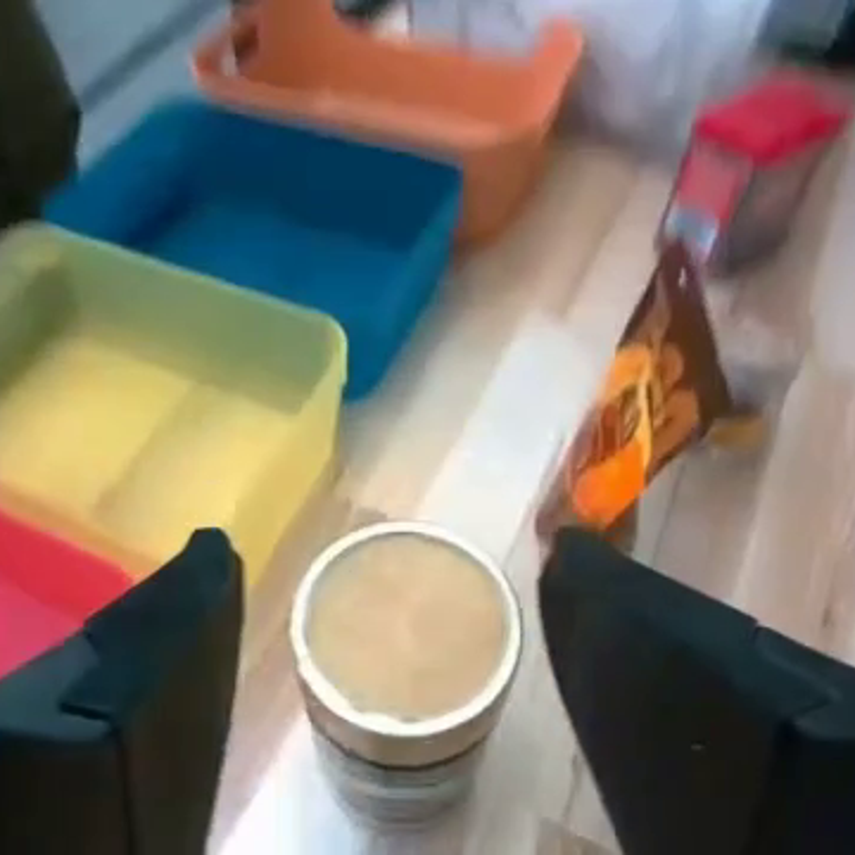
Taking min over x of the image's centre point and the brown pouch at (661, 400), which would be picked, the object or the centre? the centre
With x increasing rightward, is the step dx from the image centre to the brown pouch positive? yes
Which way, left or right, is the wrong direction to pan the camera to centre the yellow bin at (108, 388)? right
